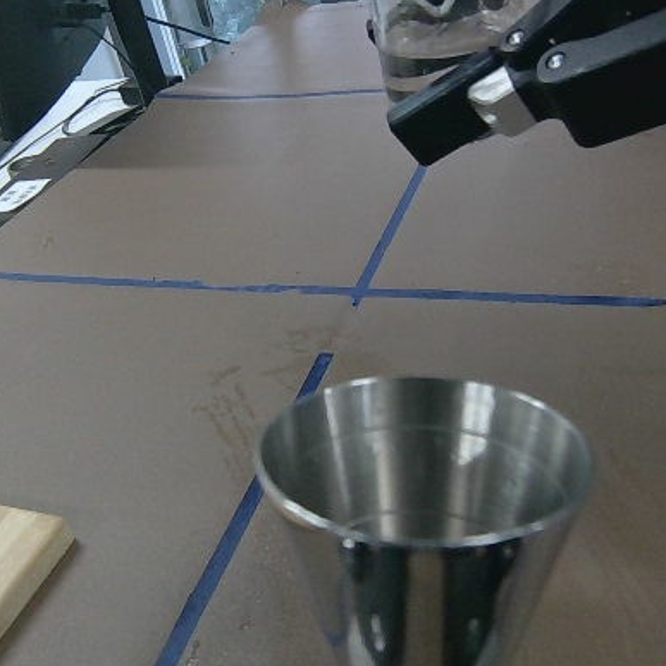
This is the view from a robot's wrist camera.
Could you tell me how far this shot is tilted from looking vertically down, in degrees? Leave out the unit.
54
